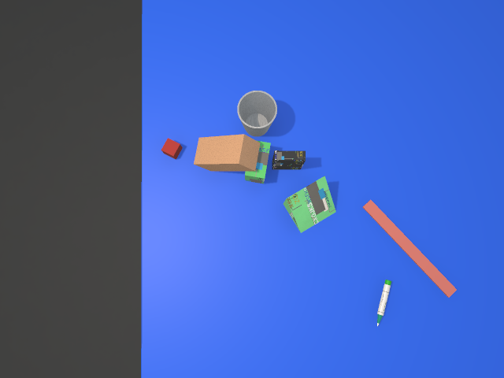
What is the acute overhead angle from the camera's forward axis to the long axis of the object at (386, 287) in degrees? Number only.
17

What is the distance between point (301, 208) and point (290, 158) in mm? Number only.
94

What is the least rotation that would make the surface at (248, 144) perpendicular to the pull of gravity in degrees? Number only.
52

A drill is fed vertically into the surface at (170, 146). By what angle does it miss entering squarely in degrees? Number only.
0

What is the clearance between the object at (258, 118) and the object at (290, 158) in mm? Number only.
45

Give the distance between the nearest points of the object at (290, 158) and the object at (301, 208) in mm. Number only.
40

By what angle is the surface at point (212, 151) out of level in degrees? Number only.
38

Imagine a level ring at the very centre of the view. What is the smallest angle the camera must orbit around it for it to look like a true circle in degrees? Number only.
10

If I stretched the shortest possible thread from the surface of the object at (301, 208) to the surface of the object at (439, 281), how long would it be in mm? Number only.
52

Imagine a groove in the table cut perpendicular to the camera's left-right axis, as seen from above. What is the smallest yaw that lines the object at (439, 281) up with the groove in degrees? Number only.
42

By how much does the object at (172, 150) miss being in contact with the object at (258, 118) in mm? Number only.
125

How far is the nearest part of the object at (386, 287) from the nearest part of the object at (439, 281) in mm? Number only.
59

